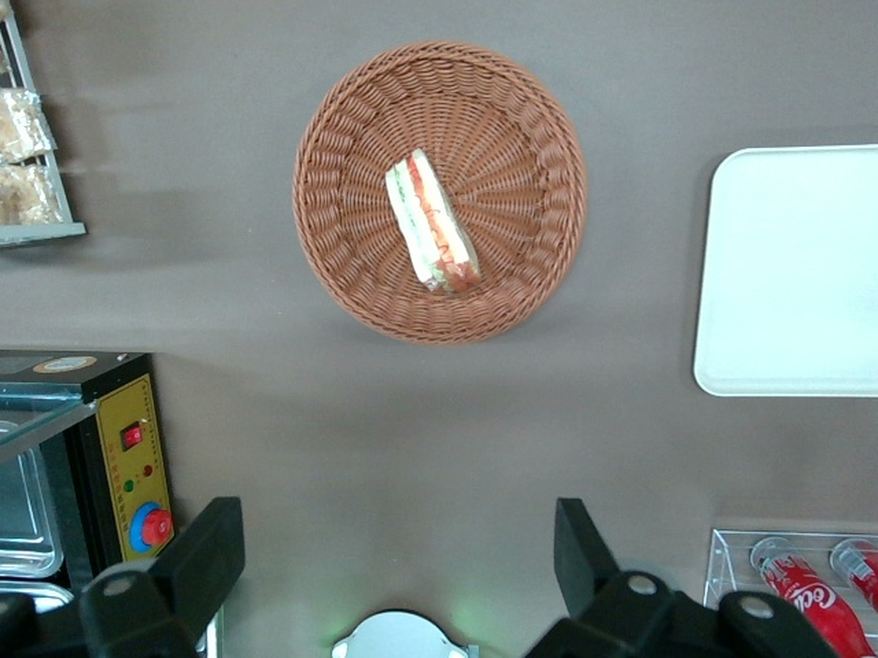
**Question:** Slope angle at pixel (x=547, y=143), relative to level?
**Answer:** 54 deg

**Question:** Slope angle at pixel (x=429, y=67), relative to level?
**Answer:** 58 deg

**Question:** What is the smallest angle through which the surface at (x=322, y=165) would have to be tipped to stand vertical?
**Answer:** 31 deg

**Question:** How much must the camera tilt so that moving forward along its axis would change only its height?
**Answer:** 15 deg

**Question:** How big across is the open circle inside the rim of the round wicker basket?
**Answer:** 10.9 inches

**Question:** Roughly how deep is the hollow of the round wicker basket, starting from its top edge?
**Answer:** 1.8 inches

